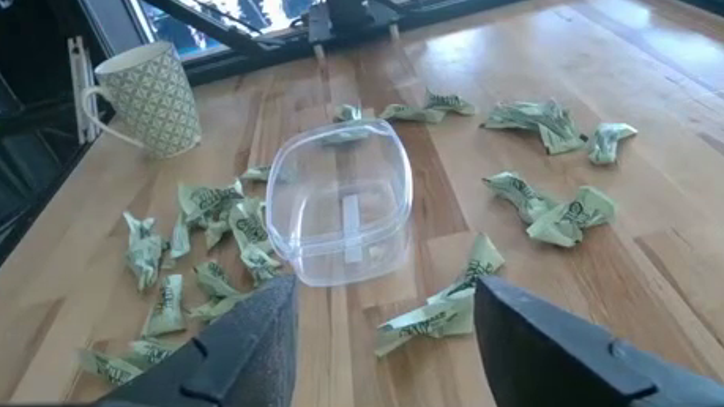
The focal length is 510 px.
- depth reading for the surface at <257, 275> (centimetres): 33.7
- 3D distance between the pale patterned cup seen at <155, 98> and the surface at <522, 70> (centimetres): 37.0
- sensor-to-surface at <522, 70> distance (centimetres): 52.4
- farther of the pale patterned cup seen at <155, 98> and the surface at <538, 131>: pale patterned cup seen at <155, 98>
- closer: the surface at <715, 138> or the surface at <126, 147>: surface at <715, 138>
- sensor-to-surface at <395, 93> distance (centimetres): 54.5
